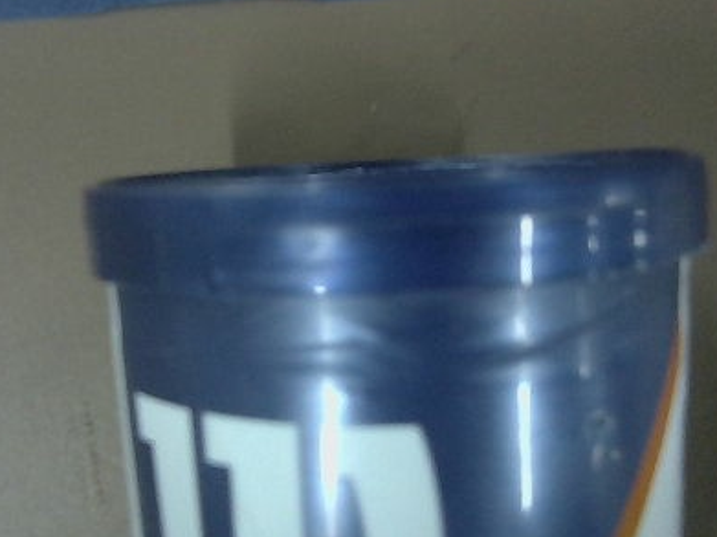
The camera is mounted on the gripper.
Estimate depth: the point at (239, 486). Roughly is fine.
Around 0.10 metres.
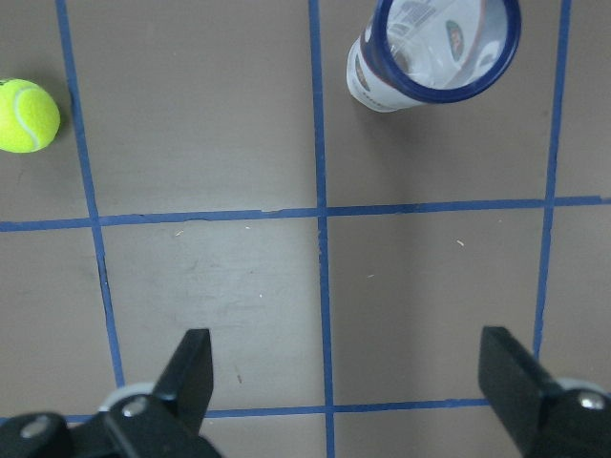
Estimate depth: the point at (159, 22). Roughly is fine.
Around 0.42 metres.
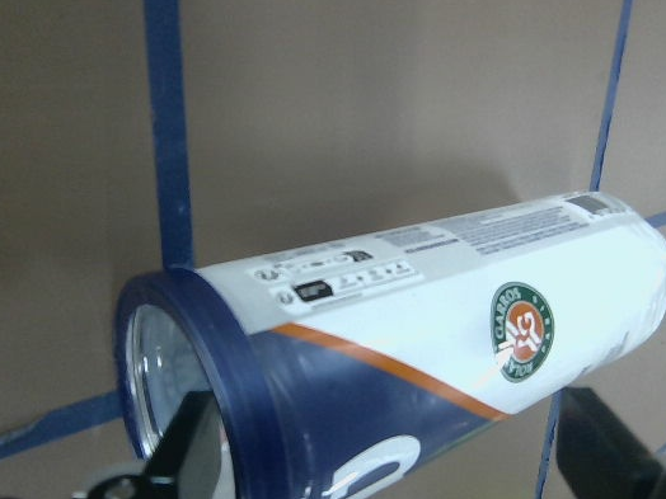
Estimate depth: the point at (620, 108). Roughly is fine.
Around 0.32 metres.
